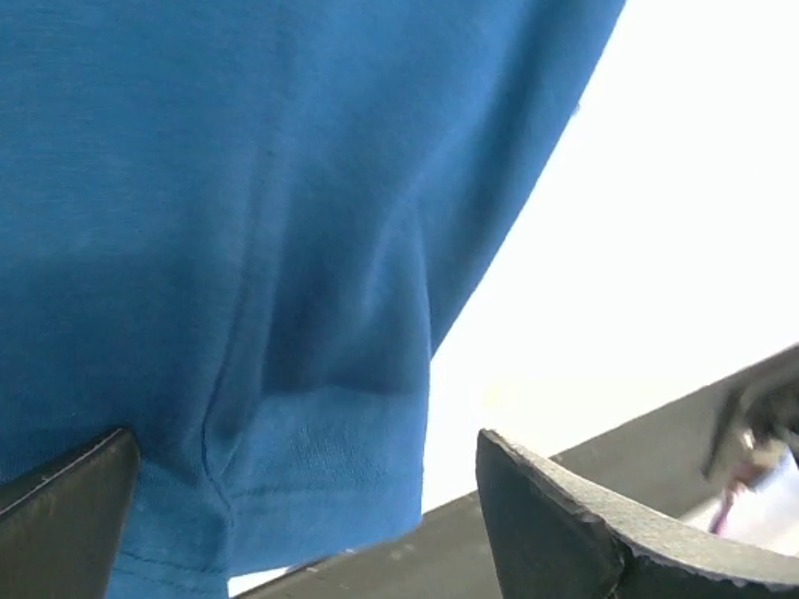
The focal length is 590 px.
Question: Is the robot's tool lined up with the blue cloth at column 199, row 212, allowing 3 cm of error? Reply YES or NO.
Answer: NO

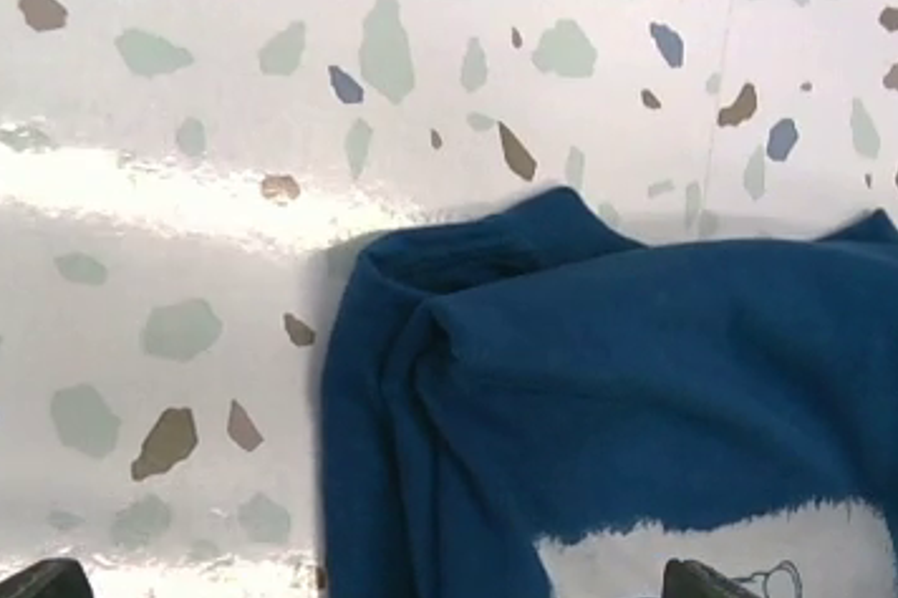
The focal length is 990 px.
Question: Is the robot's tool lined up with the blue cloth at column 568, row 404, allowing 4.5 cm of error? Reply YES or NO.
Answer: NO

